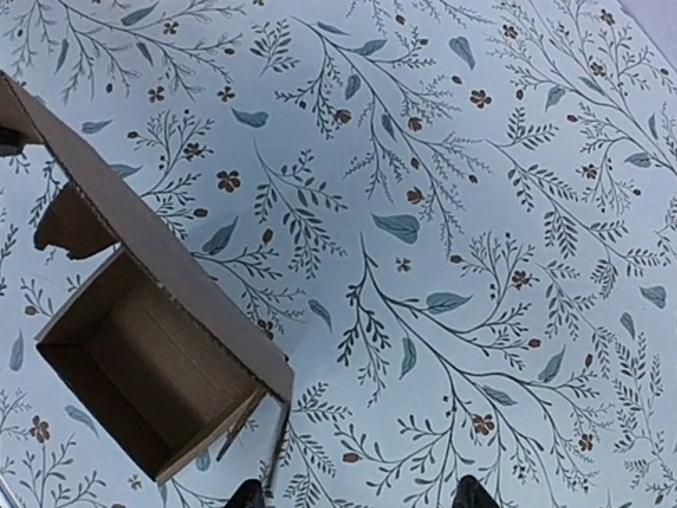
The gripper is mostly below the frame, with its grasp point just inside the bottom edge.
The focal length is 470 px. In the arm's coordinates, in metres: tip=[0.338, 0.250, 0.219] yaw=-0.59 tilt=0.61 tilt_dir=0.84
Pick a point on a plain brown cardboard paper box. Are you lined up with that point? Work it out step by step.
Plain brown cardboard paper box: at (164, 360)
Spot straight below the gripper: (325, 394)
Gap right in the image ~ -0.107 m
Gap up in the image ~ 0.023 m
Image right, in the arm's axes = (cos(yaw), sin(yaw)) = (cos(-0.59), sin(-0.59)) = (0.831, -0.556)
Image up, in the arm's axes = (-sin(yaw), cos(yaw)) = (0.556, 0.831)
Move = gap right * image right + gap up * image up = -0.107 * (0.831, -0.556) + 0.023 * (0.556, 0.831) = (-0.076, 0.079) m
Goal = tip + move = (0.338, 0.250) + (-0.076, 0.079) = (0.262, 0.329) m
Distance to move = sqrt((-0.076)**2 + 0.079**2) = 0.110 m
Lined up (within 0.02 m)? 0.110 >= 0.02, so no
